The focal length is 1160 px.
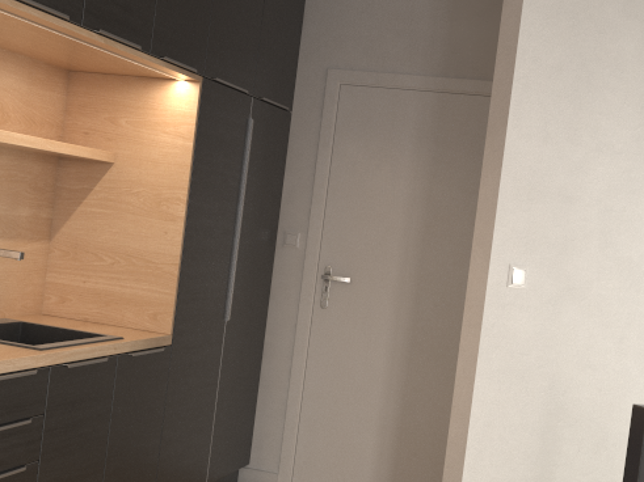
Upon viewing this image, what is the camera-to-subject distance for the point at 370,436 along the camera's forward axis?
18.7ft

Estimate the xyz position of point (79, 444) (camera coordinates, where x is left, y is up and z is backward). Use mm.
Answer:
(842, -708, -3988)

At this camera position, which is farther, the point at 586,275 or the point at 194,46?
the point at 194,46

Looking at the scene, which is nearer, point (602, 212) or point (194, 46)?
point (602, 212)

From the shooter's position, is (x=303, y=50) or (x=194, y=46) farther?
(x=303, y=50)

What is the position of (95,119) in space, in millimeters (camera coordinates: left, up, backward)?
(938, 501, -4770)

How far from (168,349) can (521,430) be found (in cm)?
145

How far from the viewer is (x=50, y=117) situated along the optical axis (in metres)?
4.70

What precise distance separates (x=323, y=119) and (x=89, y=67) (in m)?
1.50

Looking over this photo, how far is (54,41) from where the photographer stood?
12.8 ft

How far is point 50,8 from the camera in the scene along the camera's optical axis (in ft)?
11.3

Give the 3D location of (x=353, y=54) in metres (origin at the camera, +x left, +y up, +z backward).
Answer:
(-0.15, 0.92, -5.75)

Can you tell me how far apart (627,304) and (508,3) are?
46.0 inches

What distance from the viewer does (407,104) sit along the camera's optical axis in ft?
18.6

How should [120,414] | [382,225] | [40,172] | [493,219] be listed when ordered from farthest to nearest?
[382,225], [40,172], [120,414], [493,219]

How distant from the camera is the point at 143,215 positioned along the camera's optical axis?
470cm

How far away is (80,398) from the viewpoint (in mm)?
3956

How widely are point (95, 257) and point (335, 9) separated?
6.13 ft

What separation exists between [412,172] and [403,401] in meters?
1.11

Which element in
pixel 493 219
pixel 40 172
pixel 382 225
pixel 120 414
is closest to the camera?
pixel 493 219

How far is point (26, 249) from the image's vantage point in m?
4.64

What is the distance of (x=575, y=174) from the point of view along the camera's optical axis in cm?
410

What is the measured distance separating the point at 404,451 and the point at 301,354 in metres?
0.69
